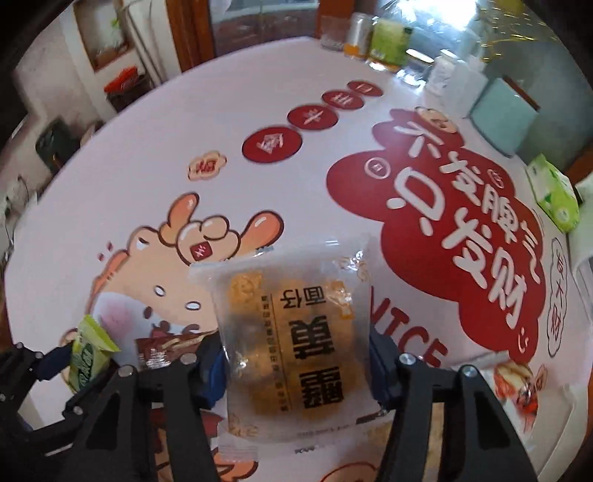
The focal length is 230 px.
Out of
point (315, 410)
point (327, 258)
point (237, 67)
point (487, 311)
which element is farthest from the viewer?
point (237, 67)

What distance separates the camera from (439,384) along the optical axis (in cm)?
6.2

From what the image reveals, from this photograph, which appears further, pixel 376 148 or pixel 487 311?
pixel 376 148

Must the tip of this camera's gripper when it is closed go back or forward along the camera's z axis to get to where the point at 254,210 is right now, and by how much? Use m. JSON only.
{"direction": "forward", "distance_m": 0.046}

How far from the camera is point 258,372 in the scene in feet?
0.268

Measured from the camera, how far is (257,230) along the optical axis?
170 mm

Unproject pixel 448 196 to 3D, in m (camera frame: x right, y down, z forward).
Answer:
(0.159, -0.061, 0.194)

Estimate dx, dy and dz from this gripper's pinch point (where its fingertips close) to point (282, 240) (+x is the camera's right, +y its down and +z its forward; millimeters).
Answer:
(-12, -47, 38)

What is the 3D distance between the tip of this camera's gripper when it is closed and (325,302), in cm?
4.4

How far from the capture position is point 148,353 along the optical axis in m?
0.123

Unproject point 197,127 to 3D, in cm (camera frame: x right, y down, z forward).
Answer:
(-11.6, -14.8, 21.5)

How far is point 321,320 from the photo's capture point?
0.087 metres

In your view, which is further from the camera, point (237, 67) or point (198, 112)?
point (237, 67)

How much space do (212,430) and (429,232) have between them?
235 millimetres

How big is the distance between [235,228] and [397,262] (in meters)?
0.129

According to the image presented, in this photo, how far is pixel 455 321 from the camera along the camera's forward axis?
0.148 meters

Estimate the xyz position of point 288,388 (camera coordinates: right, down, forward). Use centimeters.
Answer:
(-0.3, 5.3, 7.8)

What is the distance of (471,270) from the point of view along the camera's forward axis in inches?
6.52

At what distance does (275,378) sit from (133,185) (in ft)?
0.748

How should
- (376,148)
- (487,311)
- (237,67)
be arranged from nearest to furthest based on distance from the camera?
(487,311)
(376,148)
(237,67)

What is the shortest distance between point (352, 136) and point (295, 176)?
89 mm

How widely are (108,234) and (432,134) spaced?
1.315 feet

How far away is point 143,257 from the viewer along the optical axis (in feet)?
0.515

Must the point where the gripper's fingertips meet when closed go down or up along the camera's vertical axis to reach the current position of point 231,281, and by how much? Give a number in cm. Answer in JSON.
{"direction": "up", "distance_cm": 2.5}

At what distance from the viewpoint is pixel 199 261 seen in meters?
0.158

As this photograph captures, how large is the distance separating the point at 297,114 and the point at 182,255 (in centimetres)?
19.8
